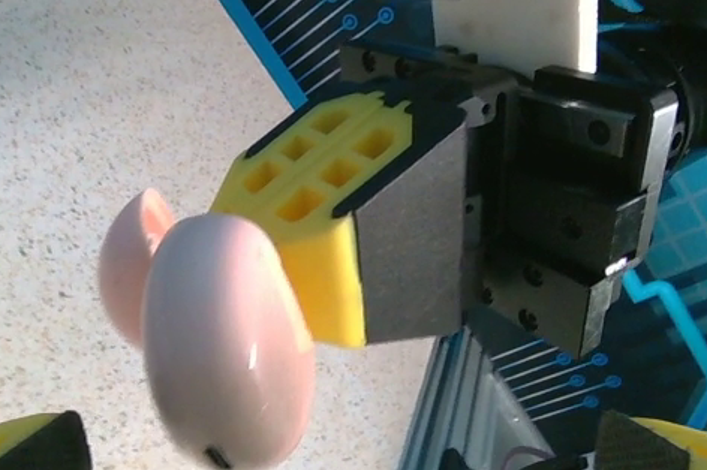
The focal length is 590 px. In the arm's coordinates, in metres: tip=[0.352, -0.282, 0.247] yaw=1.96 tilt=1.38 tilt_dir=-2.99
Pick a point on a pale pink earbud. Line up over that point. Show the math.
Pale pink earbud: pixel (229, 346)
Going straight down, the gripper lands at: (287, 467)
Gap right in the image ≈ -0.022 m
Gap up in the image ≈ 0.010 m
Image right, in the arm's axes = (cos(yaw), sin(yaw)) = (cos(1.96), sin(1.96)) = (-0.379, 0.925)
Image up, in the arm's axes = (-sin(yaw), cos(yaw)) = (-0.925, -0.379)
Move = gap right × image right + gap up × image up = -0.022 × (-0.379, 0.925) + 0.010 × (-0.925, -0.379) = (-0.001, -0.024) m
Goal = tip + move = (0.352, -0.282) + (-0.001, -0.024) = (0.351, -0.306) m
Length of the move = √((-0.001)² + (-0.024)²) = 0.024 m
Lined up before the move (within 0.02 m)? 0.024 ≥ 0.02, so no
